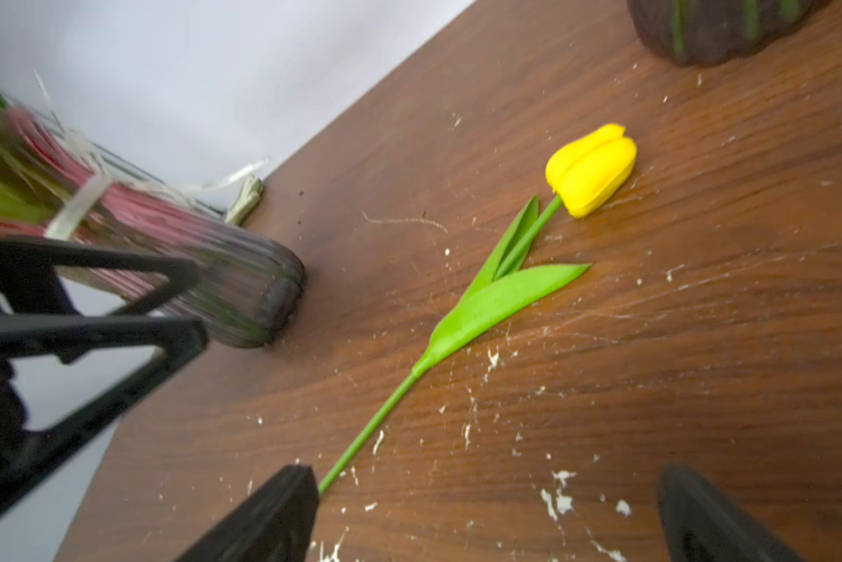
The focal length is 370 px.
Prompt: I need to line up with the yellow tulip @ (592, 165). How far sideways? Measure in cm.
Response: 6.2 to the right

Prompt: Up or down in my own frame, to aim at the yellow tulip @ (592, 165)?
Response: up

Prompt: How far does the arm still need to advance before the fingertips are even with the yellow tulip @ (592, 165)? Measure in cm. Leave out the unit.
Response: 13.4

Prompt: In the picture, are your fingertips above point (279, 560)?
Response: yes

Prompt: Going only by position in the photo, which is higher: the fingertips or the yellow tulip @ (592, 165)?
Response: the yellow tulip @ (592, 165)

